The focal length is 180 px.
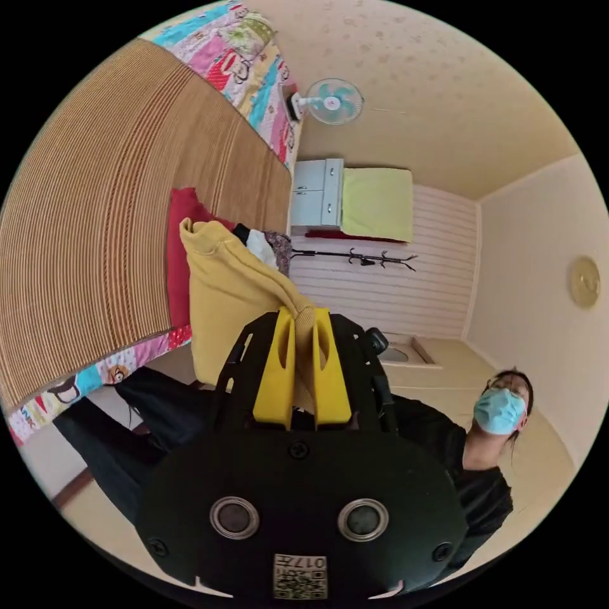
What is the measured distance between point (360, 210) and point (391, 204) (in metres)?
0.553

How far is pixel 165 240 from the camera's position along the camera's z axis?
40.8 centimetres

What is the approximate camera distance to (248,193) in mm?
792

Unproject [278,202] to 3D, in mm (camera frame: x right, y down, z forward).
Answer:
(-219, -794, 1150)

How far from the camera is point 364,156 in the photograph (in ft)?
7.056

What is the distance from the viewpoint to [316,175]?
238.5 centimetres

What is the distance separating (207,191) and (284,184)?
0.900 meters

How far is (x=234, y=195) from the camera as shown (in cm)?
68.8

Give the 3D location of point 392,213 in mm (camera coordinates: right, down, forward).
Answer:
(1416, -1653, 2546)

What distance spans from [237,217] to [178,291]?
0.474m

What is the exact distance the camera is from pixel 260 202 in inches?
36.21

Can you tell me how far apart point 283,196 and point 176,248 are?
106.5 centimetres

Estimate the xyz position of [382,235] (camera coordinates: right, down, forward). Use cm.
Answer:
(124.1, -128.6, 268.6)

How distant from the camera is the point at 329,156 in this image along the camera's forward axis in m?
2.220

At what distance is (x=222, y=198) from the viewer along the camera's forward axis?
0.618 metres

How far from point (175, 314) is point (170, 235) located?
0.827 feet

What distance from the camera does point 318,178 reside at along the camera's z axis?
2.399 meters

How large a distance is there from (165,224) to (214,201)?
10.41 inches
